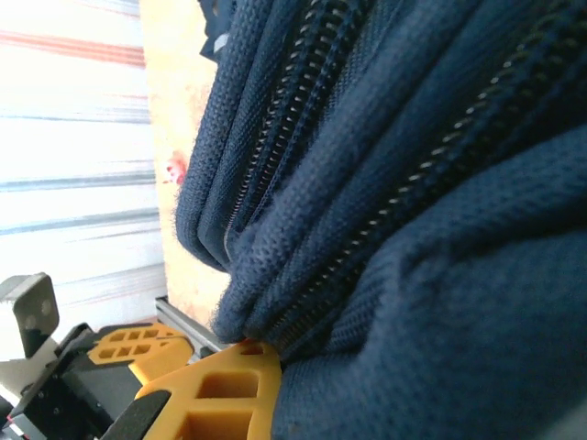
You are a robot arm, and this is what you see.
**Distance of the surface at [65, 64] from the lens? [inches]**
Around 23.6 in.

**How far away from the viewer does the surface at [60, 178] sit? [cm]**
Around 61.6 cm.

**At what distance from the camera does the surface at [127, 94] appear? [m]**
Around 0.666 m.

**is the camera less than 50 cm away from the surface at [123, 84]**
No.

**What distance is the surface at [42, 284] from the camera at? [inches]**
Around 8.8 in.

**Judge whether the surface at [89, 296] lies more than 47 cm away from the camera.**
Yes.

